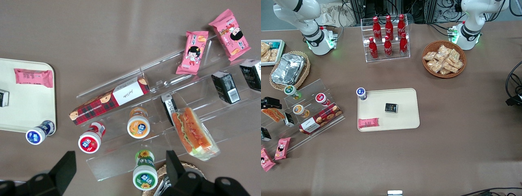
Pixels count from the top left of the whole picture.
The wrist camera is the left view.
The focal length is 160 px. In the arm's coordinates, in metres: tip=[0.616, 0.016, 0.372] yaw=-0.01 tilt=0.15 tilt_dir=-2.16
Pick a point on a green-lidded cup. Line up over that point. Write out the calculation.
Green-lidded cup: at (144, 171)
Spot straight below the gripper: (137, 92)
Offset right in the image ≈ 0.019 m
Offset up in the image ≈ -0.149 m
Image right, in the arm's axes = (cos(yaw), sin(yaw)) = (cos(-0.01), sin(-0.01)) = (1.000, -0.010)
Image up, in the arm's axes = (-sin(yaw), cos(yaw)) = (0.010, 1.000)
Move = offset right × image right + offset up × image up = 0.019 × (1.000, -0.010) + (-0.149) × (0.010, 1.000) = (0.018, -0.149) m
New position = tip + move = (0.616, 0.016) + (0.018, -0.149) = (0.634, -0.133) m
Length of the move = √(0.018² + (-0.149)²) = 0.150 m
Lined up already (within 0.02 m)? 0.150 ≥ 0.02, so no
